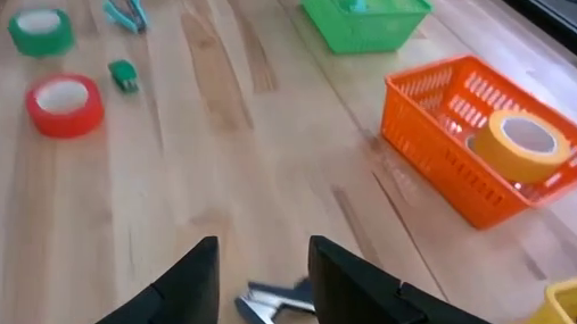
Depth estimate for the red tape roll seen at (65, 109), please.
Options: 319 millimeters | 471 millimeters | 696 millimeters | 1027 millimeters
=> 319 millimeters
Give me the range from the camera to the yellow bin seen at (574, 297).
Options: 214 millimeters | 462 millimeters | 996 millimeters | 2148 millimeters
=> 214 millimeters
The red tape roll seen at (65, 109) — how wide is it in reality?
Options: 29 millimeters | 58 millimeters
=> 58 millimeters
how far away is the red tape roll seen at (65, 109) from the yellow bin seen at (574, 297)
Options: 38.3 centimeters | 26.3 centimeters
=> 38.3 centimeters
